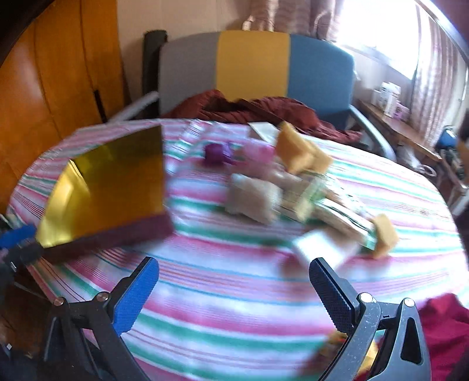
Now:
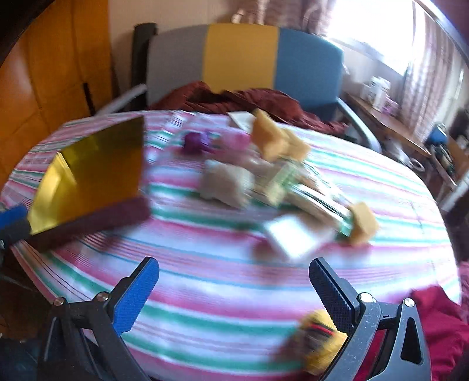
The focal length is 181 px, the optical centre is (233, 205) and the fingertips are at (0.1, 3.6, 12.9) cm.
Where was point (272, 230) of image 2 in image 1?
[300, 246]
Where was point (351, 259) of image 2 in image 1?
[373, 272]
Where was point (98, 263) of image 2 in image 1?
[118, 279]
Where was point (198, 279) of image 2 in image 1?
[227, 298]
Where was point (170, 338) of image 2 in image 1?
[197, 357]
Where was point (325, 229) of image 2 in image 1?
[350, 243]
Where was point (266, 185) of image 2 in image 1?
[294, 201]
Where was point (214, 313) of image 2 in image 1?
[243, 331]
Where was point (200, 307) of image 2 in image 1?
[229, 326]
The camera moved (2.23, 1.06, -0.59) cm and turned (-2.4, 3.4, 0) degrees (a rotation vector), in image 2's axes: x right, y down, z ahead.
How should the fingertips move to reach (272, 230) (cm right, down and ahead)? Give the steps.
Same point in image 1: (300, 246)
Lens distortion: too large to triangulate
Depth by eye: about 21.7 cm
Right of the camera: about 4.8 cm
Down from the camera: about 3.1 cm
Offset = (right, down, depth) - fingertips = (4.8, 3.1, 21.7) - (0.1, 3.6, 12.9) = (4.7, -0.5, 8.8) cm
If I closed now, would that point be between the fingertips? no
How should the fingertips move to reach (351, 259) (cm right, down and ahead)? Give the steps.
Same point in image 1: (373, 272)
Lens distortion: too large to triangulate
Depth by eye: about 21.8 cm
Right of the camera: about 17.4 cm
Down from the camera: about 8.1 cm
Offset = (right, down, depth) - fingertips = (17.4, 8.1, 21.8) - (0.1, 3.6, 12.9) = (17.3, 4.5, 8.9) cm
If I closed now, would that point be between the fingertips? no
